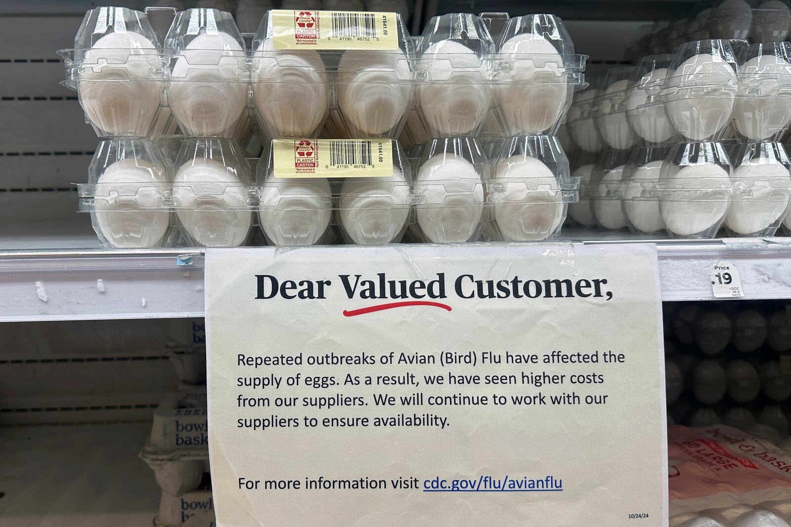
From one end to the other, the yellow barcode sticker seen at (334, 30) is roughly 7 cm.
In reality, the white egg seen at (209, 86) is 4 cm wide.
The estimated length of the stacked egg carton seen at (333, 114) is 27 cm.
